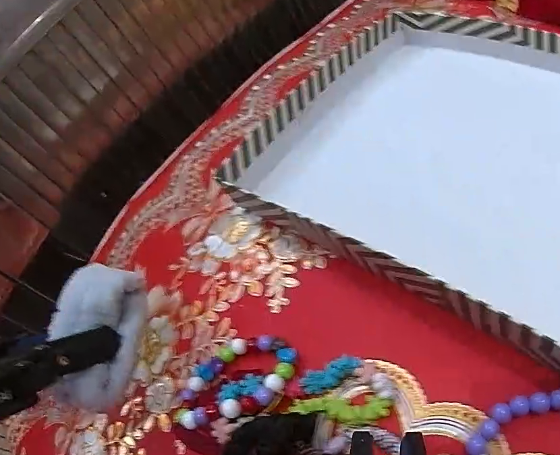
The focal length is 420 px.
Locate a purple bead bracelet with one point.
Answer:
(536, 435)

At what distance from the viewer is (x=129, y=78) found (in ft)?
1.58

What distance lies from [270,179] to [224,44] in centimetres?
33.0

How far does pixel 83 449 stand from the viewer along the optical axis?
0.27m

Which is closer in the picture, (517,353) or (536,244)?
(517,353)

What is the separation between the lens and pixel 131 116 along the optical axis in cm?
50.2

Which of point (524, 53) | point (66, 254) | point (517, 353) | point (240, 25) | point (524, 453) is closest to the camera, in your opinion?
point (524, 453)

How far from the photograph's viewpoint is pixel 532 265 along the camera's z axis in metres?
0.18

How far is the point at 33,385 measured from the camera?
0.15 metres

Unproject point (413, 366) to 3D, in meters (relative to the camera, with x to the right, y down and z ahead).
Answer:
(0.064, 0.066, 0.184)

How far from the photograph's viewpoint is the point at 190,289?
11.56 inches

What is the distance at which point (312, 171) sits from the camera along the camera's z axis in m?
0.30

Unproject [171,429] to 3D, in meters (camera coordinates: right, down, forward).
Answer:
(-0.074, 0.120, 0.234)

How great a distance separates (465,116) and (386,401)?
20.3 centimetres

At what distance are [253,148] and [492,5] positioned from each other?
0.30 m

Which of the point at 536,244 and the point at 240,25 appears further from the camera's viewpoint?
the point at 240,25

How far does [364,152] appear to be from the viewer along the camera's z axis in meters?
0.29

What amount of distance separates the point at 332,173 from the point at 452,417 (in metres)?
0.18
